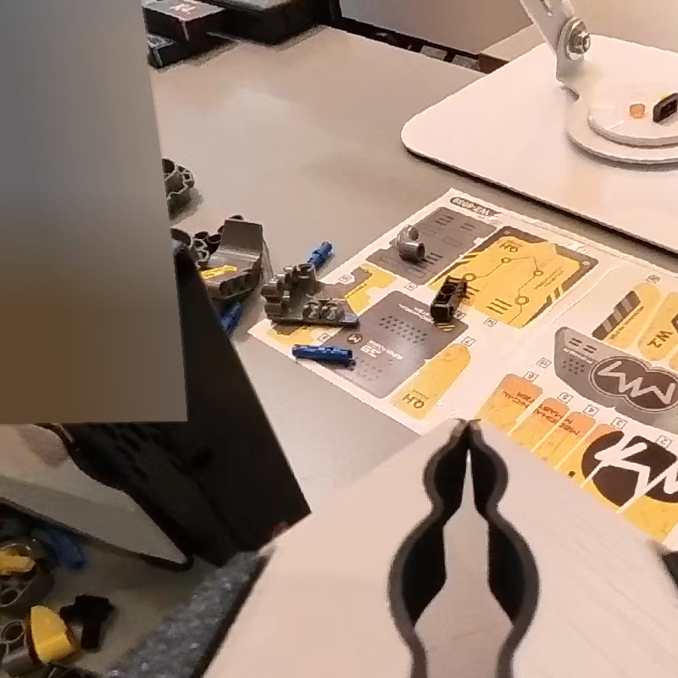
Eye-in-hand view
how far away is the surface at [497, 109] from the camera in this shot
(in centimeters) 40.3
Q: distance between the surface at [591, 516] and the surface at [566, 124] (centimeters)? 31.2
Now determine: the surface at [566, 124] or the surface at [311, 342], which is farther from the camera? surface at [566, 124]
